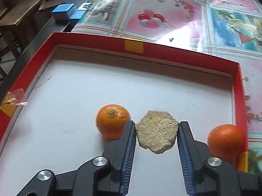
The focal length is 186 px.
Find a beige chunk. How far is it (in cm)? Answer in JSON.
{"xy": [157, 135], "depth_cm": 10.9}
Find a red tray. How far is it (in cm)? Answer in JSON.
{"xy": [236, 91], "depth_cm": 20.9}
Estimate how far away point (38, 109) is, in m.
0.189
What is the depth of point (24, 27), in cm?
101.9
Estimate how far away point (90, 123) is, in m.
0.185
